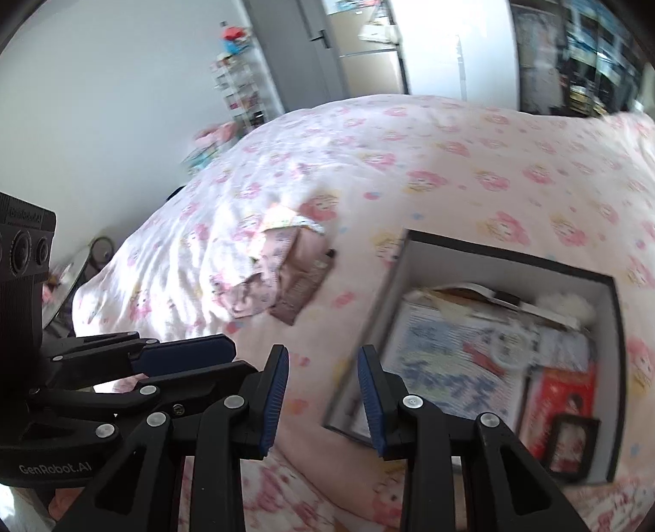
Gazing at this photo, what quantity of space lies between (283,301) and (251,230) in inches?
8.15

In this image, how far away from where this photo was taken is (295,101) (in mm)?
2457

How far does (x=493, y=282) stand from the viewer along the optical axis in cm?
28.5

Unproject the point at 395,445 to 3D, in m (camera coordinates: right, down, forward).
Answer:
(0.020, 0.052, 0.062)

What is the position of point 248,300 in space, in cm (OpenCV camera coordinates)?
(-13.2, 5.7, 42.7)

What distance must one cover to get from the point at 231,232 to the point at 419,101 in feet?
2.906

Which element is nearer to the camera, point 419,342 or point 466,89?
point 419,342

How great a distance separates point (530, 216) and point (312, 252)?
0.430 meters

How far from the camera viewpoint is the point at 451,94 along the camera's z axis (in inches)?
54.61

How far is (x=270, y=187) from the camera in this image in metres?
0.660

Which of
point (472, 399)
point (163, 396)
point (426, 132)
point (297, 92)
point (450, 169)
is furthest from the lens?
point (297, 92)

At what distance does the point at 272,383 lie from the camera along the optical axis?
0.287 ft

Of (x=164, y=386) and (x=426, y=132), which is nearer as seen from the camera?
(x=164, y=386)

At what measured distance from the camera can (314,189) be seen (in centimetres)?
59.0

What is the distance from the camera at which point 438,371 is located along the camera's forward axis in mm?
250

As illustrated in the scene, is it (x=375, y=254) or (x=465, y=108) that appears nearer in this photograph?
(x=375, y=254)

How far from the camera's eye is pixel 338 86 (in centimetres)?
210.6

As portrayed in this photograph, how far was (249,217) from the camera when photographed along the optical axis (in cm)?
57.9

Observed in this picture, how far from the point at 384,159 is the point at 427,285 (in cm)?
40.1

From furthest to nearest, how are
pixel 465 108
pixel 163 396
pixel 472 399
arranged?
pixel 465 108, pixel 472 399, pixel 163 396

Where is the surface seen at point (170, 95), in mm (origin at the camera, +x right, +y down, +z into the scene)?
(-1298, -1468, 1590)

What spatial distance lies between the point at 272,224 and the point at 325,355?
0.840 ft

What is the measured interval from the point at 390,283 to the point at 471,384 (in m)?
0.143
